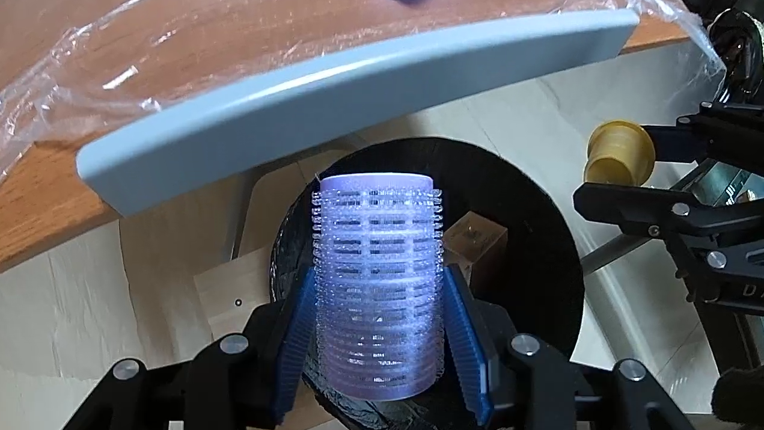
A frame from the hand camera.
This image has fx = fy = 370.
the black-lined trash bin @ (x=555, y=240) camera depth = 27.4 cm
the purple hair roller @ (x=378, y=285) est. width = 3.7 cm
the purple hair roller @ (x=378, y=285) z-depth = 10.0 cm
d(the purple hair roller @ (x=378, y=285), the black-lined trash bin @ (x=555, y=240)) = 22.7 cm
